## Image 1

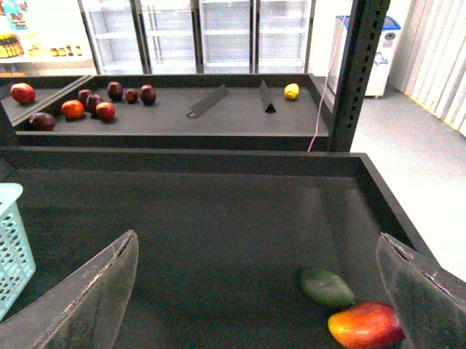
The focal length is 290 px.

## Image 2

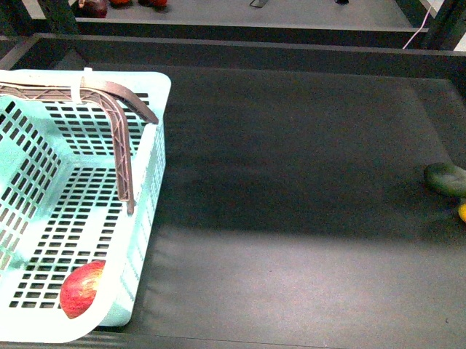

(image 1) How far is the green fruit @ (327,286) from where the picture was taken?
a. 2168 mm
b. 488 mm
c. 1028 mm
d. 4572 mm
b. 488 mm
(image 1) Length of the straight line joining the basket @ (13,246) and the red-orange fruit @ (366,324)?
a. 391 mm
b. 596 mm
b. 596 mm
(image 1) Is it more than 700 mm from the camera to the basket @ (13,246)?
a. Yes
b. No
b. No
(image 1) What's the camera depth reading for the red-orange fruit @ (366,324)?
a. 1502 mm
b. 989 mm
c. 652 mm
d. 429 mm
d. 429 mm
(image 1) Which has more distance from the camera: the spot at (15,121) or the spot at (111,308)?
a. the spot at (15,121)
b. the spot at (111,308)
a. the spot at (15,121)
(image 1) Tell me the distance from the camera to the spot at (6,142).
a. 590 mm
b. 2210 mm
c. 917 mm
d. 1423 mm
c. 917 mm
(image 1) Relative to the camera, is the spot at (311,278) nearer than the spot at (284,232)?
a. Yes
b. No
a. Yes
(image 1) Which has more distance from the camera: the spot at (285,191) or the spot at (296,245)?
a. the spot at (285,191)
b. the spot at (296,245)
a. the spot at (285,191)
